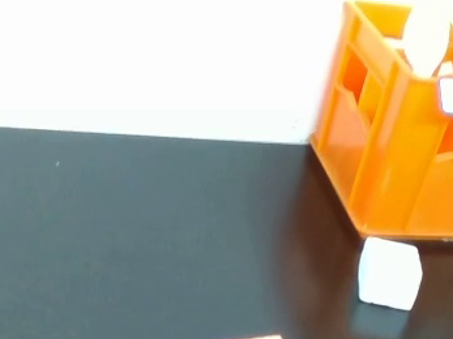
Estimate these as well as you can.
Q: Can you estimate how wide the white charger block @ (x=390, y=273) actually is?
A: About 0.040 metres, judging by the image.
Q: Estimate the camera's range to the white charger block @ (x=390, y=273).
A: It's 0.502 metres away.
